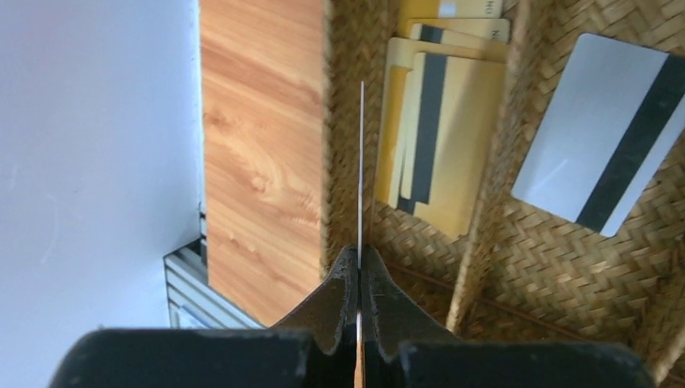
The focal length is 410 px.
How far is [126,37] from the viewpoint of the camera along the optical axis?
13.02 inches

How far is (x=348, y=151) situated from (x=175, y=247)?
362 millimetres

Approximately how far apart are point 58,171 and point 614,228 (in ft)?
1.287

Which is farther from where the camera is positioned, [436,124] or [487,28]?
[436,124]

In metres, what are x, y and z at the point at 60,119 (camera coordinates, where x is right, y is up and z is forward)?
(-0.214, 0.056, 0.319)

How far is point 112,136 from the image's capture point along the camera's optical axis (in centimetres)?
36.1

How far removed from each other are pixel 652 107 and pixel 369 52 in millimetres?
132

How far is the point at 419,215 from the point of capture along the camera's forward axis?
0.819 ft

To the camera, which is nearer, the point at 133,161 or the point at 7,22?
the point at 7,22

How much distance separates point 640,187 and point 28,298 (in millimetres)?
464

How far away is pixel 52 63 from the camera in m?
0.299

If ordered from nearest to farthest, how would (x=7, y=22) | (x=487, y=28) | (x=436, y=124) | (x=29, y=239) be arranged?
(x=487, y=28), (x=436, y=124), (x=7, y=22), (x=29, y=239)

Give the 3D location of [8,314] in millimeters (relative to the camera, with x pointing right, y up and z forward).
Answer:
(-285, -103, 356)

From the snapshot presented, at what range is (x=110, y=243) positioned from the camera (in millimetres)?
412

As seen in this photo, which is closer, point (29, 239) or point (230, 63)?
point (230, 63)

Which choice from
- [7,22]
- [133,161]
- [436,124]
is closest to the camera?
[436,124]

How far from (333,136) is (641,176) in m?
0.146

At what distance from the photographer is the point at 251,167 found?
341 millimetres

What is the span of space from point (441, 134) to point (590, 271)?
0.109 m

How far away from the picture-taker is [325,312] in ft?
0.281

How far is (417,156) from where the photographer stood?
23.7 centimetres

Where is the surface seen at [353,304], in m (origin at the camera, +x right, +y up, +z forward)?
(0.003, -0.025, 0.092)

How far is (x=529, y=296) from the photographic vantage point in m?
0.234
